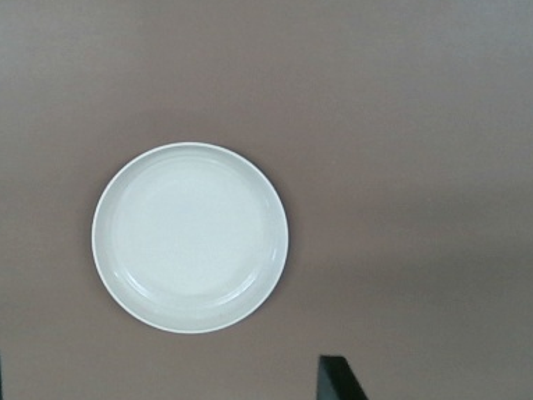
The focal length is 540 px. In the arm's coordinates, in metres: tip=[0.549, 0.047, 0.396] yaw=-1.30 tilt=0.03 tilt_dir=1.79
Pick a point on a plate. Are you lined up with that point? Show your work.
Plate: pixel (191, 230)
Spot straight below the gripper: (198, 185)
Error right in the image ≈ -0.007 m
Error up in the image ≈ -0.049 m
Image right, in the arm's axes = (cos(yaw), sin(yaw)) = (cos(-1.30), sin(-1.30)) = (0.267, -0.964)
Image up, in the arm's axes = (-sin(yaw), cos(yaw)) = (0.964, 0.267)
Move = error right × image right + error up × image up = -0.007 × (0.267, -0.964) + (-0.049) × (0.964, 0.267) = (-0.049, -0.006) m
Target = tip + move = (0.549, 0.047) + (-0.049, -0.006) = (0.500, 0.041) m
Length of the move = √((-0.049)² + (-0.006)²) = 0.049 m
Lined up (within 0.02 m)? 0.049 ≥ 0.02, so no
